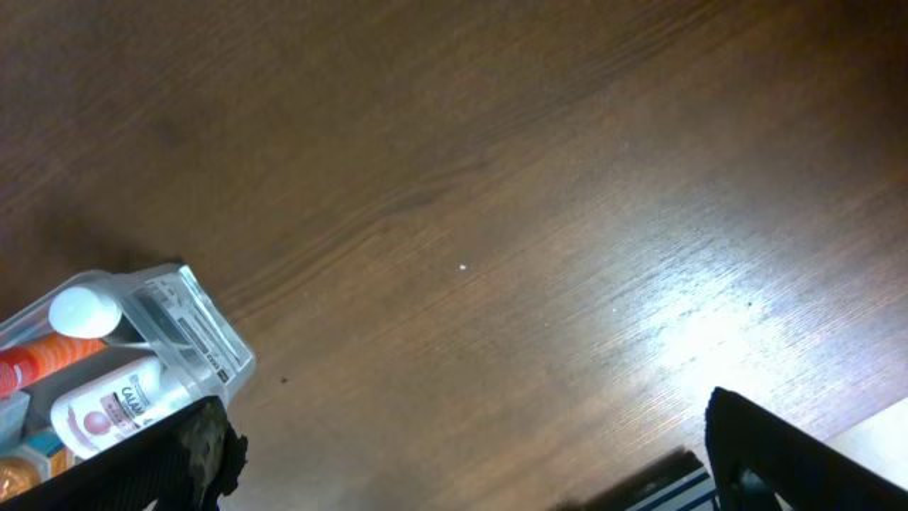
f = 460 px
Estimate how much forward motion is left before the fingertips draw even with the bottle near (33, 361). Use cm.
Roughly 17.2 centimeters.
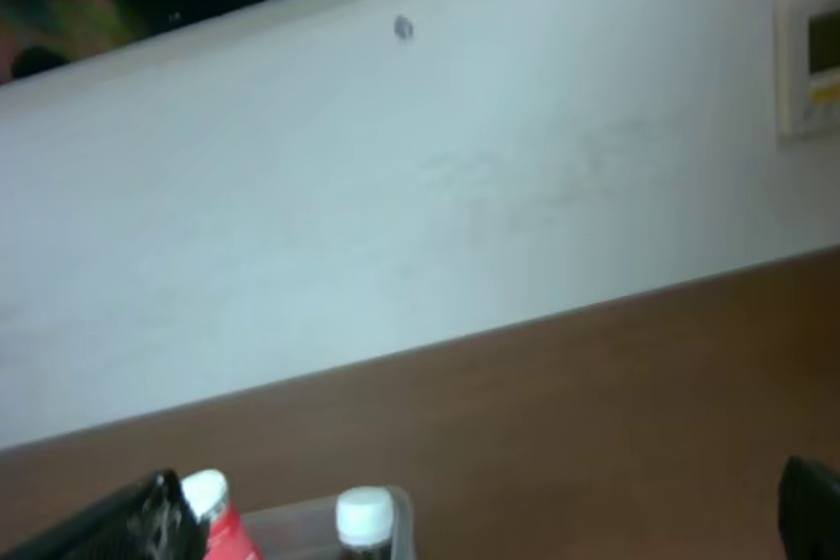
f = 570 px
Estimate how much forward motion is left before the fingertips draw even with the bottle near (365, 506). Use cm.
Roughly 15.5 centimeters.
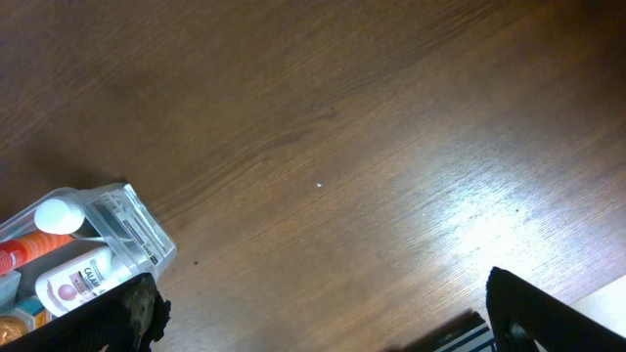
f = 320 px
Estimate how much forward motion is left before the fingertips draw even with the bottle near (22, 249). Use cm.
Roughly 17.3 centimeters.
